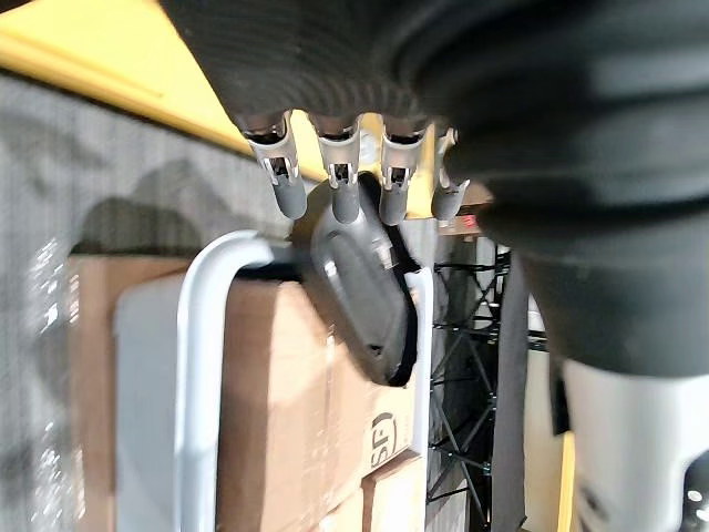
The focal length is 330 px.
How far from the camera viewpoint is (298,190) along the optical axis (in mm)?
151

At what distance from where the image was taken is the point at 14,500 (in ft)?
1.68

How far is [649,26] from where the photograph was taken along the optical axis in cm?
3.9

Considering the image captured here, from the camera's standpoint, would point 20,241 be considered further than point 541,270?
Yes

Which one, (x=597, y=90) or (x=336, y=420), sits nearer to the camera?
(x=597, y=90)

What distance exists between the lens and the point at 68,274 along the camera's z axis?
513mm

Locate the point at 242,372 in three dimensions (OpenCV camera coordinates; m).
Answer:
(-0.116, 0.092, 0.314)

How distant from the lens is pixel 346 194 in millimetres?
159

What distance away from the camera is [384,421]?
52.8 centimetres

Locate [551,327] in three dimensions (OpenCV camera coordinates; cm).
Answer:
(3.8, 1.1, 6.9)

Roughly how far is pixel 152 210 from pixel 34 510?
547mm

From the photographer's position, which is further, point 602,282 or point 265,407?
point 265,407

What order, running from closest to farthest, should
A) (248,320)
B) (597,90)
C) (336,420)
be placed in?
(597,90)
(248,320)
(336,420)

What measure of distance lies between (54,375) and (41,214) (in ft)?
0.85

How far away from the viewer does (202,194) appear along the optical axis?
2.499 feet

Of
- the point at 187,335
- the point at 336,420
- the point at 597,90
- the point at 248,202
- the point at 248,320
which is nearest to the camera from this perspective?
the point at 597,90

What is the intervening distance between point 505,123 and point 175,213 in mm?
792

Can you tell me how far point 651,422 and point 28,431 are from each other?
0.79 m

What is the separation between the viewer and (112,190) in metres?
0.61

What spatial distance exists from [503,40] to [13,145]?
734 mm

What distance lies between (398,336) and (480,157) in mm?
420

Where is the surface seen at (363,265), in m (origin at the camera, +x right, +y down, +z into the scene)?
(-0.001, -0.012, 0.389)

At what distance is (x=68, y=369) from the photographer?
0.54 m
